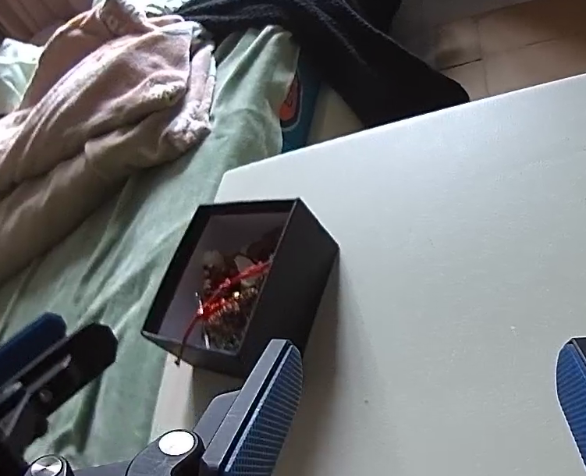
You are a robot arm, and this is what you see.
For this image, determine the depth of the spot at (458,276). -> 288 millimetres
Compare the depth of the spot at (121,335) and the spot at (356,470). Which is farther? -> the spot at (121,335)
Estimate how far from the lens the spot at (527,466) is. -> 201 millimetres
